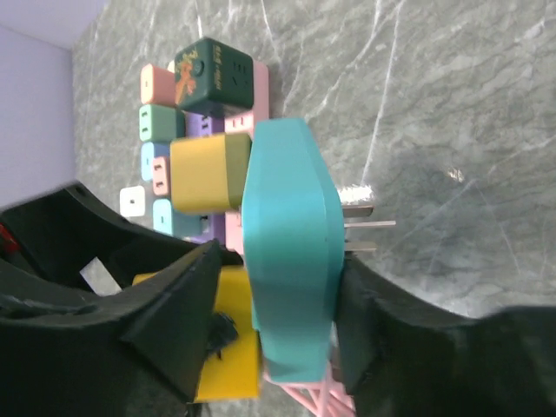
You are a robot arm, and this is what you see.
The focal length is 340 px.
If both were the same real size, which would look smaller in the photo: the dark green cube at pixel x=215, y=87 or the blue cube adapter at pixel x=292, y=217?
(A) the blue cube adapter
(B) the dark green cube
(B) the dark green cube
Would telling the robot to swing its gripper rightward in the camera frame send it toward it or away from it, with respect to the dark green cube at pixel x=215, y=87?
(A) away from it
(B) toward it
(A) away from it
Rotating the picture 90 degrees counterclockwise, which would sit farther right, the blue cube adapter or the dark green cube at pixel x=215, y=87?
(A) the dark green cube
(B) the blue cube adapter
(B) the blue cube adapter
